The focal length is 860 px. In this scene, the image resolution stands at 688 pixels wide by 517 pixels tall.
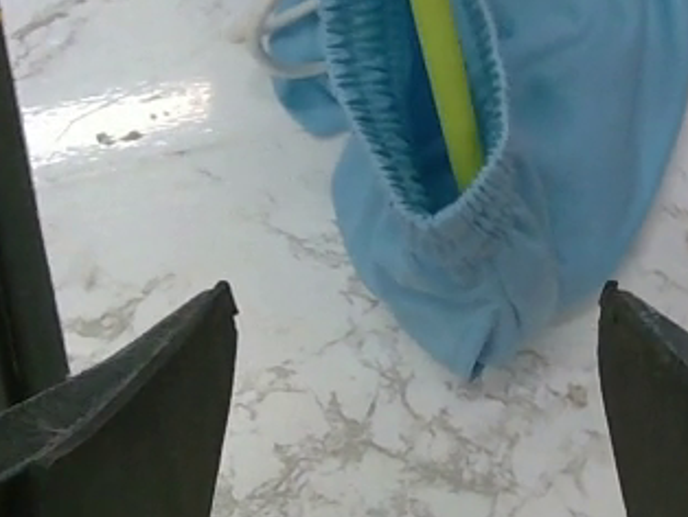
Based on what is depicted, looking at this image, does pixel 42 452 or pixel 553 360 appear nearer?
pixel 42 452

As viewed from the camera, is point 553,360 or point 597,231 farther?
point 553,360

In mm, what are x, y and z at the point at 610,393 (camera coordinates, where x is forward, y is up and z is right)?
(143, -23, 45)

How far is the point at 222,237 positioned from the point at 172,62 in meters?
0.089

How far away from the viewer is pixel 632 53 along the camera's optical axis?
0.397 meters

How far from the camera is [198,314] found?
0.140m

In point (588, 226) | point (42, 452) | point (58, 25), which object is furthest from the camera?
point (58, 25)

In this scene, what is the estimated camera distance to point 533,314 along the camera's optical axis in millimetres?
377

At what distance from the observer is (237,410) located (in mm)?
404

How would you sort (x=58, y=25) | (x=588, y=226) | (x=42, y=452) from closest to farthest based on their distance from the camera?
1. (x=42, y=452)
2. (x=588, y=226)
3. (x=58, y=25)

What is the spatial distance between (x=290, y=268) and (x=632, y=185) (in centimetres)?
16.8

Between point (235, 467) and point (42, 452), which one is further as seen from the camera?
point (235, 467)

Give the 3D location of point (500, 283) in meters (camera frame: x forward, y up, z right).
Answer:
(0.354, -0.010, 0.066)

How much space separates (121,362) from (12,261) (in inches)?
12.30

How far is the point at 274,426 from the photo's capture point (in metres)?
0.405

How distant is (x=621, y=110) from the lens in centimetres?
38.8

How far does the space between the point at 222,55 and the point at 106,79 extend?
0.056 m

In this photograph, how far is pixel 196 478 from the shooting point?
0.129 m

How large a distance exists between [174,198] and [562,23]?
7.92 inches

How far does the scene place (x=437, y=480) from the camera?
0.407m

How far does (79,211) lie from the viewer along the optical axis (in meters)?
0.408

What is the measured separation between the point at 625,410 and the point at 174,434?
0.221ft

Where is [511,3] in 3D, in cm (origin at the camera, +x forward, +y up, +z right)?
(39.8, 12.3, 8.0)
